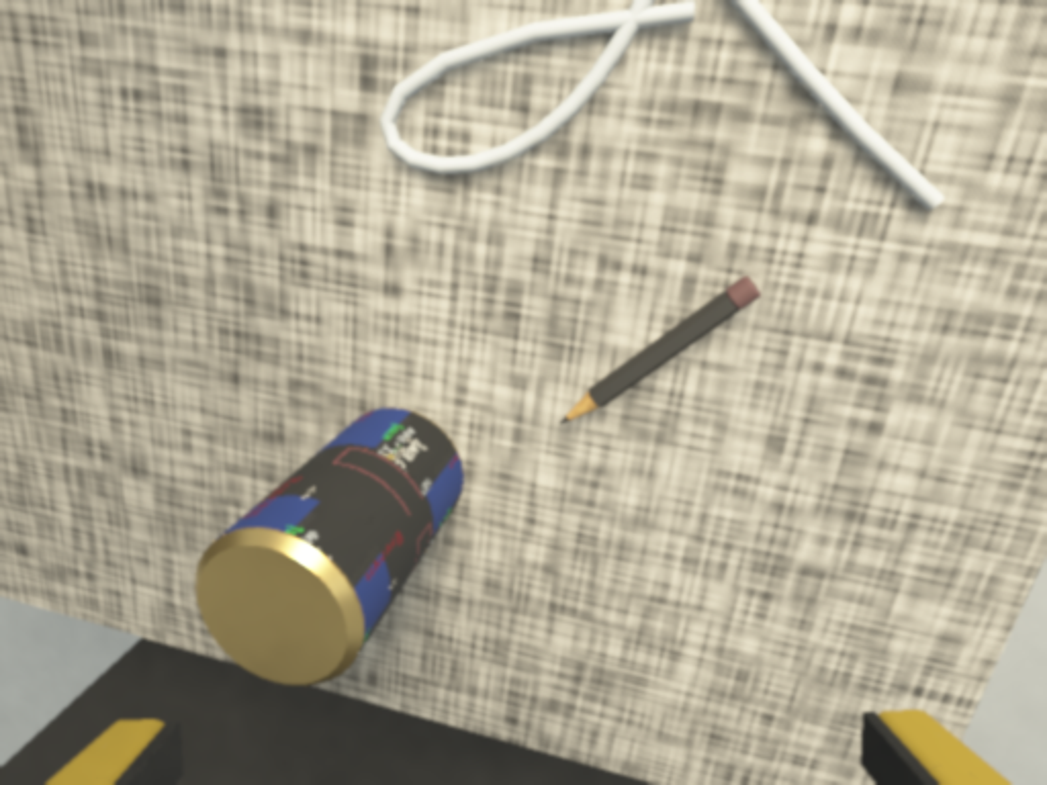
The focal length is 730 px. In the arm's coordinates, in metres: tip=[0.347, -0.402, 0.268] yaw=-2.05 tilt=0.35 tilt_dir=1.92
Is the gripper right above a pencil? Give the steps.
Pencil: pixel (667, 346)
Where the gripper would land: (639, 353)
Offset right in the picture ≈ 0.012 m
Offset up in the picture ≈ 0.005 m
Picture right, in the arm's axes = (cos(yaw), sin(yaw)) = (cos(-2.05), sin(-2.05)) = (-0.461, -0.887)
Picture up, in the arm's axes = (-sin(yaw), cos(yaw)) = (0.887, -0.461)
Move = offset right × picture right + offset up × picture up = 0.012 × (-0.461, -0.887) + 0.005 × (0.887, -0.461) = (-0.001, -0.013) m
Target = tip + move = (0.347, -0.402) + (-0.001, -0.013) = (0.346, -0.415) m
Distance to move = √((-0.001)² + (-0.013)²) = 0.013 m
Lined up (within 0.02 m)? 0.013 < 0.02, so yes
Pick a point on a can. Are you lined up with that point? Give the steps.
Can: pixel (330, 548)
Where the gripper would land: (639, 353)
Offset right in the picture ≈ -0.094 m
Offset up in the picture ≈ -0.043 m
Picture right, in the arm's axes = (cos(yaw), sin(yaw)) = (cos(-2.05), sin(-2.05)) = (-0.461, -0.887)
Picture up, in the arm's axes = (-sin(yaw), cos(yaw)) = (0.887, -0.461)
Move = offset right × picture right + offset up × picture up = -0.094 × (-0.461, -0.887) + (-0.043) × (0.887, -0.461) = (0.005, 0.103) m
Target = tip + move = (0.347, -0.402) + (0.005, 0.103) = (0.352, -0.299) m
Distance to move = √(0.005² + 0.103²) = 0.103 m
Lined up (within 0.02 m)? 0.103 ≥ 0.02, so no
